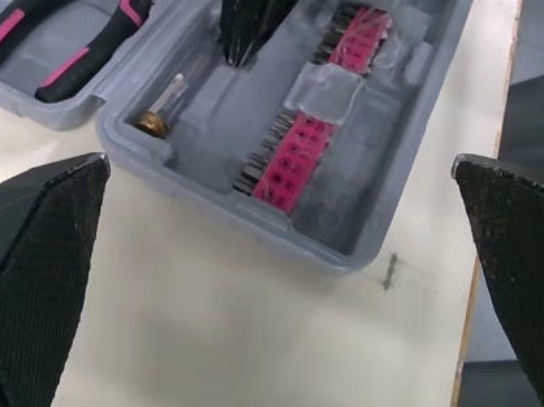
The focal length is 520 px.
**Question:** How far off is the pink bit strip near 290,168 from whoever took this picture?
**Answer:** 0.204 meters

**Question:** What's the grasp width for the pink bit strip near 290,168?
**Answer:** 0.016 meters

